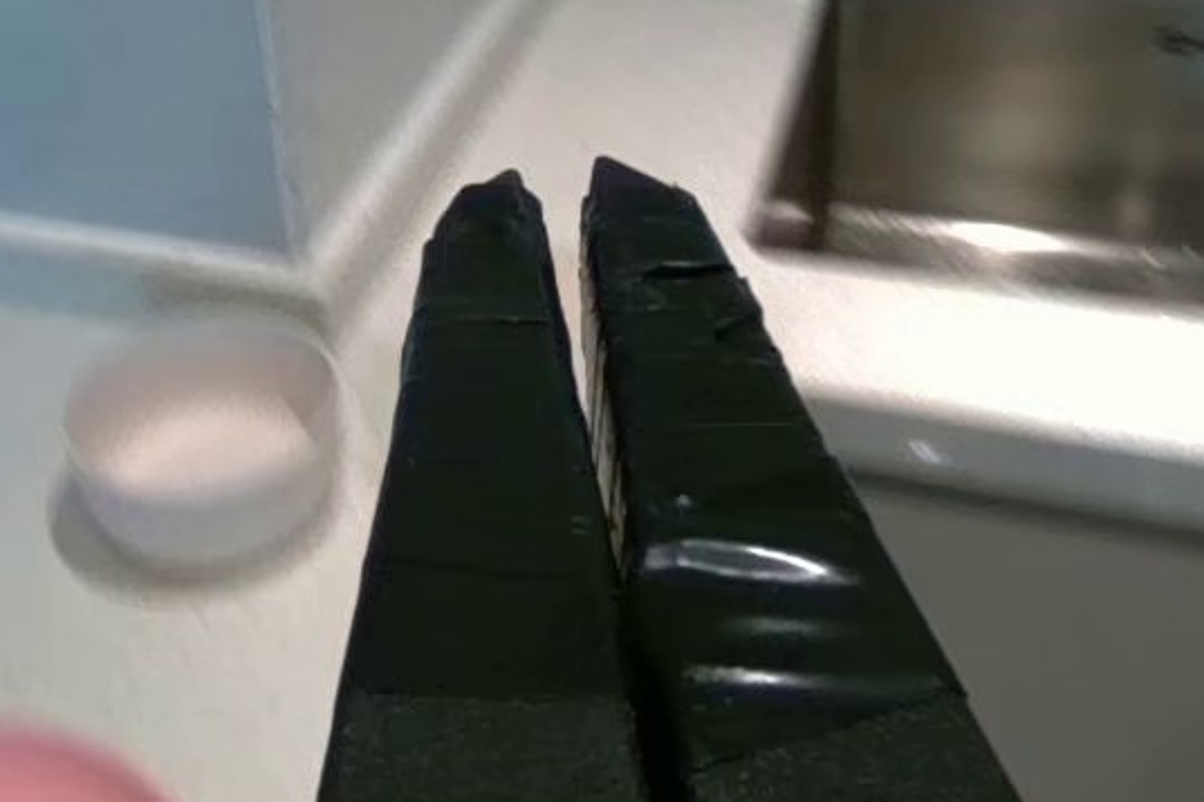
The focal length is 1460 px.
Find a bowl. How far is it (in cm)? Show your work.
Pixel: (205, 413)
Opposite edges: (68, 444), (337, 444)
Apparent size = 337 - 68 = 269 px
Actual size ~ 11.3 cm
Depth = focal length * actual size / apparent size = 1460 * 11.3 / 269 = 61.3 cm
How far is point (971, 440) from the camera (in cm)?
62.8
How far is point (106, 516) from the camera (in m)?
0.569
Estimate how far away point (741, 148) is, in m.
0.809
